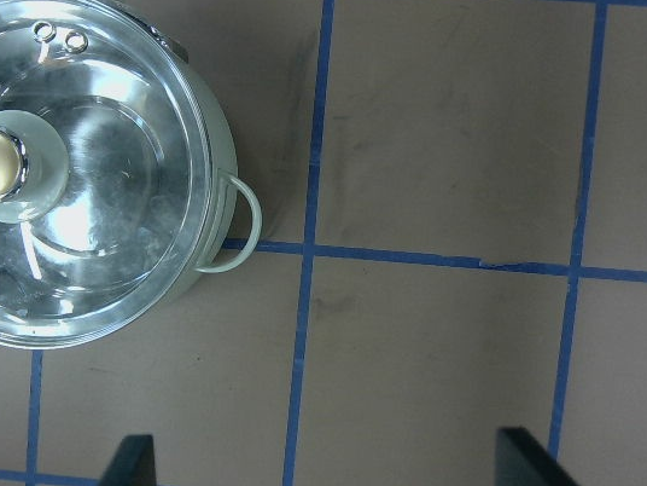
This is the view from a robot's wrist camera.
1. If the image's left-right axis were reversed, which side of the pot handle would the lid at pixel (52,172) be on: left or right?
right
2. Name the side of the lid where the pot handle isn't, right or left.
left
